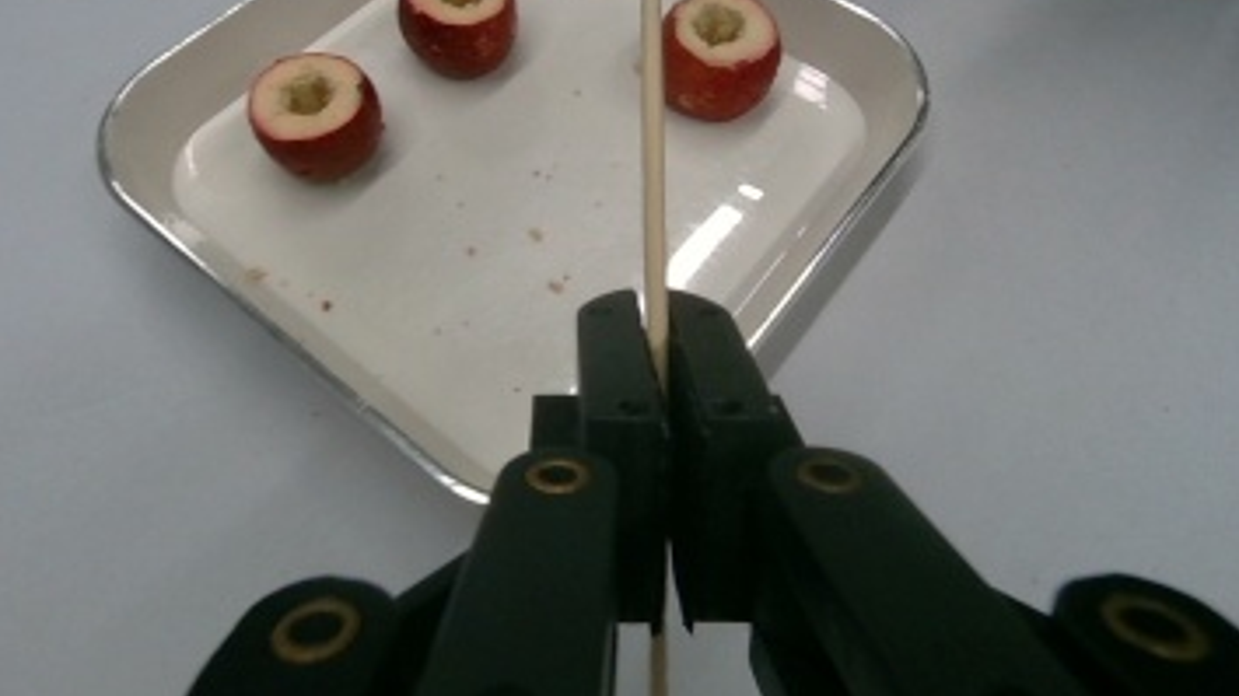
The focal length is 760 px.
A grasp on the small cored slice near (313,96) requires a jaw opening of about 0.03 metres.
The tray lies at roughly 0.17 metres from the camera.
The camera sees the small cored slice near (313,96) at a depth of 0.18 metres.
